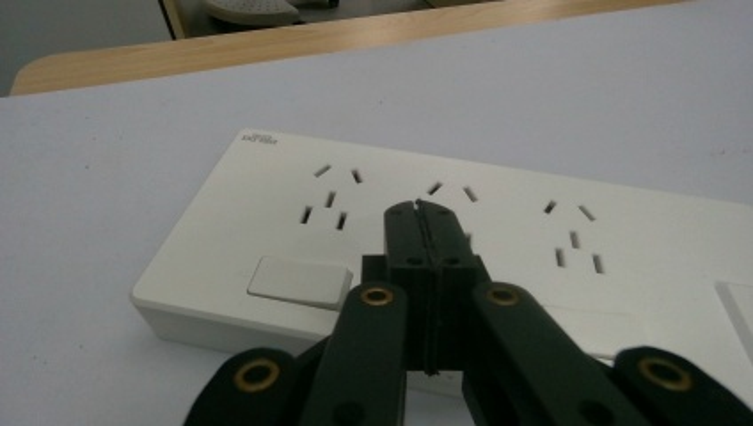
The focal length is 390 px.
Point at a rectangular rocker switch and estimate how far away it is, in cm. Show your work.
Position in the image: (301, 283)
Edge pixels: (296, 302), (303, 261)
Apparent span = √((303 - 296)² + (302 - 261)²) = 42 px
Physical span ≈ 1.3 cm
Distance = focal length × physical span / apparent span = 390 × 1.3 / 42 = 12.1 cm
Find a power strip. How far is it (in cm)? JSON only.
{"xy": [533, 240], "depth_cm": 13.3}
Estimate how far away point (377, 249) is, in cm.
12.3
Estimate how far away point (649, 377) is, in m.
0.056
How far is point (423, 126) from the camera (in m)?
0.215
